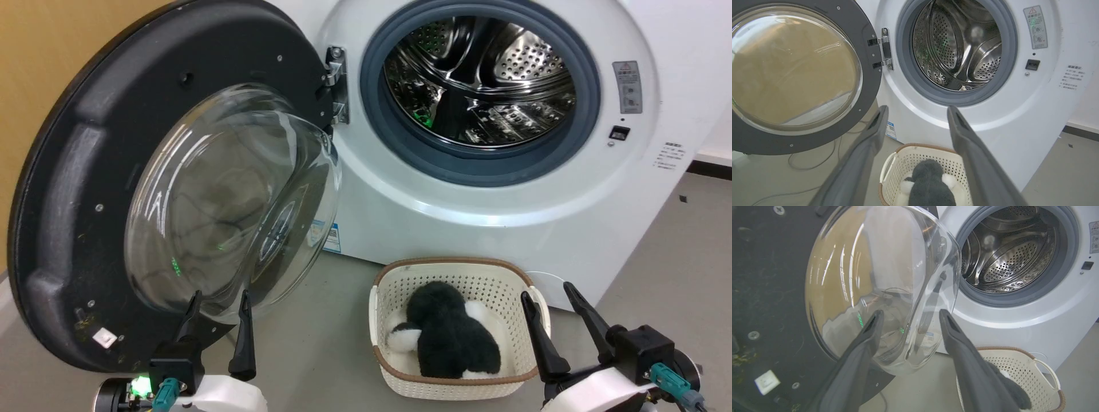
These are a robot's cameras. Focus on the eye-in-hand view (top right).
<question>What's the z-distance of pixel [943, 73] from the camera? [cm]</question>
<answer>82.9 centimeters</answer>
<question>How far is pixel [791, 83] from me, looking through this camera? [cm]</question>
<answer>33.5 centimeters</answer>
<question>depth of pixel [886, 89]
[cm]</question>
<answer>58.8 centimeters</answer>
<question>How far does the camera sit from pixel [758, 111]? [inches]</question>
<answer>12.5 inches</answer>
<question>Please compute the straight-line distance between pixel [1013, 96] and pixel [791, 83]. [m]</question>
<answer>0.531 meters</answer>
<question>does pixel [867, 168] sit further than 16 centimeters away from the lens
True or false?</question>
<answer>false</answer>
